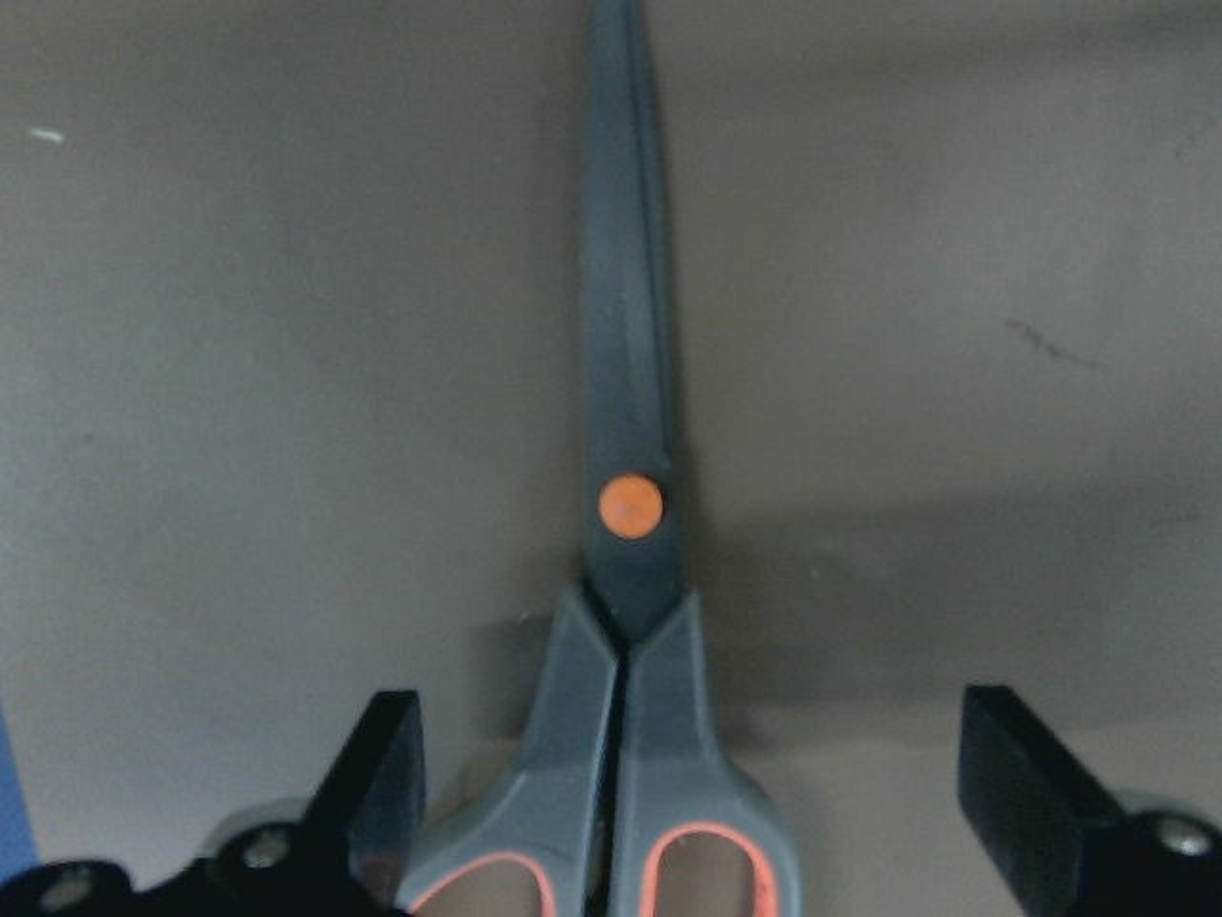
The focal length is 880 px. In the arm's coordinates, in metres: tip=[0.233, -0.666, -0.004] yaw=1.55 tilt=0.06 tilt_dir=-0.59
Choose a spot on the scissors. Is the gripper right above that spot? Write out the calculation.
Scissors: at (621, 765)
Going straight down, the gripper lands at: (685, 777)
Error right in the image ~ -0.011 m
Error up in the image ~ 0.010 m
Image right, in the arm's axes = (cos(yaw), sin(yaw)) = (cos(1.55), sin(1.55)) = (0.021, 1.000)
Image up, in the arm's axes = (-sin(yaw), cos(yaw)) = (-1.000, 0.021)
Move = error right * image right + error up * image up = -0.011 * (0.021, 1.000) + 0.010 * (-1.000, 0.021) = (-0.010, -0.011) m
Goal = tip + move = (0.233, -0.666) + (-0.010, -0.011) = (0.223, -0.677) m
Distance to move = sqrt((-0.010)**2 + (-0.011)**2) = 0.015 m
Lined up (within 0.02 m)? 0.015 < 0.02, so yes
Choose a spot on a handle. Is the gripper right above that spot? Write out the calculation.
Handle: at (680, 788)
Going straight down, the gripper lands at: (685, 777)
Error right in the image ~ -0.001 m
Error up in the image ~ 0.007 m
Image right, in the arm's axes = (cos(yaw), sin(yaw)) = (cos(1.55), sin(1.55)) = (0.021, 1.000)
Image up, in the arm's axes = (-sin(yaw), cos(yaw)) = (-1.000, 0.021)
Move = error right * image right + error up * image up = -0.001 * (0.021, 1.000) + 0.007 * (-1.000, 0.021) = (-0.007, -0.001) m
Goal = tip + move = (0.233, -0.666) + (-0.007, -0.001) = (0.226, -0.667) m
Distance to move = sqrt((-0.007)**2 + (-0.001)**2) = 0.007 m
Lined up (within 0.02 m)? 0.007 < 0.02, so yes
